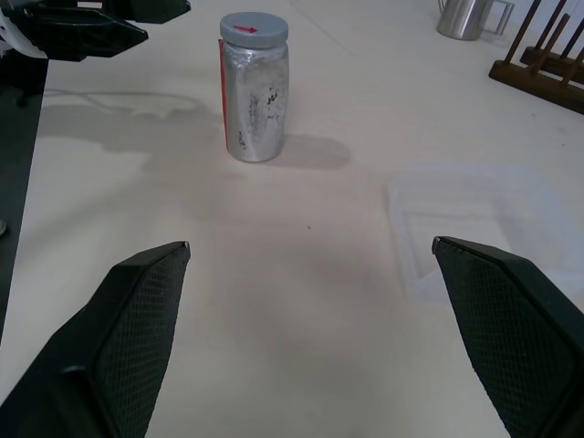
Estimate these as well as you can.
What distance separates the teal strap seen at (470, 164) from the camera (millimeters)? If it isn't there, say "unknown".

unknown

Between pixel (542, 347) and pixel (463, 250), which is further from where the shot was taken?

pixel (463, 250)

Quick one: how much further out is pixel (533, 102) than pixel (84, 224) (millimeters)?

188 mm

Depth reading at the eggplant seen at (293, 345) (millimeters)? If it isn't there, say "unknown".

unknown

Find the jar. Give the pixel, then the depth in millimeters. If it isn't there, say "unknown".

(253, 92), 266 mm

